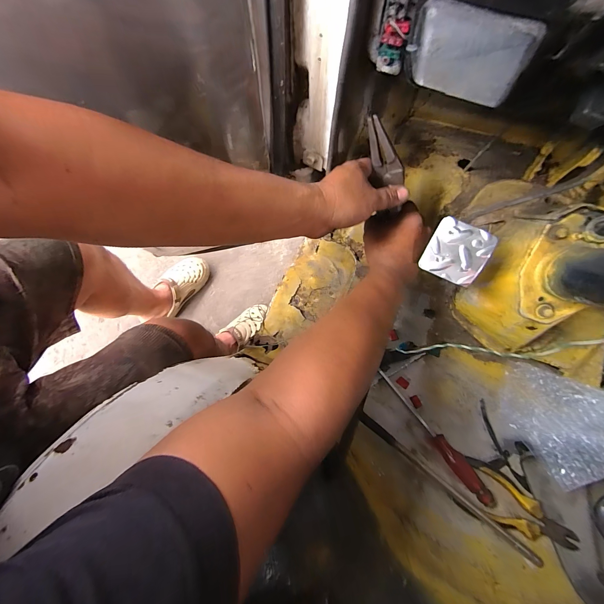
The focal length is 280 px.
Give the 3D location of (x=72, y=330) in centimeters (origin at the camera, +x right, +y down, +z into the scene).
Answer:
(-45.6, 5.6, 56.2)

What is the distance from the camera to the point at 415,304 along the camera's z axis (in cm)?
51.1

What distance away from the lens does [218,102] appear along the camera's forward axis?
302 millimetres

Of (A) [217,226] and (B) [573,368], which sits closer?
(A) [217,226]

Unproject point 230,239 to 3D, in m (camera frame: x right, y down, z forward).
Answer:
(-0.076, -0.066, 0.299)

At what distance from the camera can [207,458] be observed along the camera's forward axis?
17.0 cm

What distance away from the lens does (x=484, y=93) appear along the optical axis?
204mm

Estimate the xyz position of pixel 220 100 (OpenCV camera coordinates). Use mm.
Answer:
(-87, -214, 301)

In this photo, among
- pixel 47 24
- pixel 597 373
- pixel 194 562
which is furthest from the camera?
pixel 597 373

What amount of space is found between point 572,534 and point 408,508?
219 millimetres

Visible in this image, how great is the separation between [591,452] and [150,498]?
49.8 centimetres

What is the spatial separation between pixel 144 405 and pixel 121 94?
30.0cm

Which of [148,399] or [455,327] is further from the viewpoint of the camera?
[455,327]

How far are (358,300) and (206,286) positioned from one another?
0.820 metres

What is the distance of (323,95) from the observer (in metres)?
0.353

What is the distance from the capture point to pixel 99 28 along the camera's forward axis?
0.745ft

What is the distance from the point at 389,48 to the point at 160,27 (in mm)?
204

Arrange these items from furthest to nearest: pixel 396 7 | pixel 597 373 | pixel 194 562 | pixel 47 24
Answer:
pixel 597 373 → pixel 396 7 → pixel 47 24 → pixel 194 562

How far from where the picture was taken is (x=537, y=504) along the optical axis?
1.280ft

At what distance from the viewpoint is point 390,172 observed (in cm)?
37.1

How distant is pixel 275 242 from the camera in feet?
3.576

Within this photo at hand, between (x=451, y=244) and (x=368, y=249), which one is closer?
(x=451, y=244)

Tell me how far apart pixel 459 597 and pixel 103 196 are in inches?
21.61
